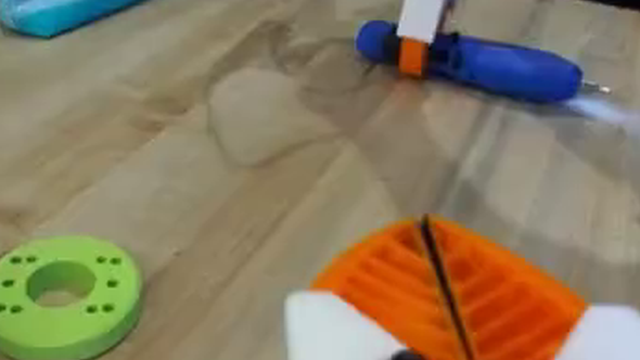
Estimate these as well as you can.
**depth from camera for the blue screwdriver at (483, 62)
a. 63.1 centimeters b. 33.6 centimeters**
a

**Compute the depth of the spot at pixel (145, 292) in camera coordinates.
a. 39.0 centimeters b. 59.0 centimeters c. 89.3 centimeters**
a

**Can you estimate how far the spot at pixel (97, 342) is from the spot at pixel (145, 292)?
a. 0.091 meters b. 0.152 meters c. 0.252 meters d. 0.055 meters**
d

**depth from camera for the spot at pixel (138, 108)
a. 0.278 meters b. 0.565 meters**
b

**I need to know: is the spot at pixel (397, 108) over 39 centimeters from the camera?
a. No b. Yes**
b

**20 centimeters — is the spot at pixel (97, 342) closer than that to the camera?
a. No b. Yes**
a

